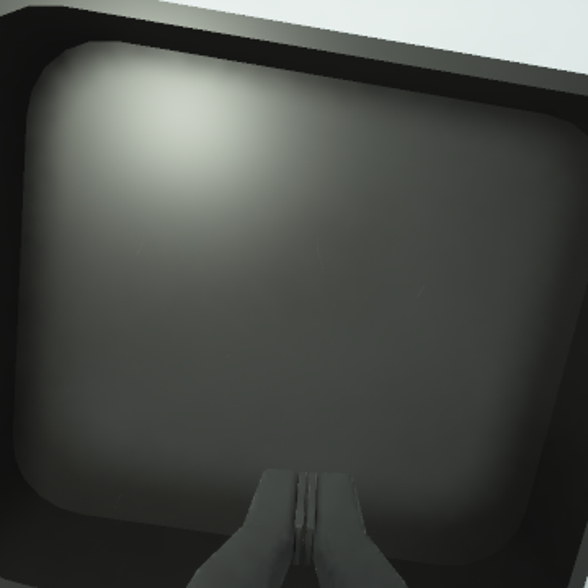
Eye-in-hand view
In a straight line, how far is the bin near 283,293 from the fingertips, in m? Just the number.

0.137

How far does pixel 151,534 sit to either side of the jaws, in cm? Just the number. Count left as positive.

8.6

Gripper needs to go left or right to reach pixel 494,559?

right

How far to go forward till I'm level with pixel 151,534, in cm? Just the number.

12.1

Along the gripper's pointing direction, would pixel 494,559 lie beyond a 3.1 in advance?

Yep

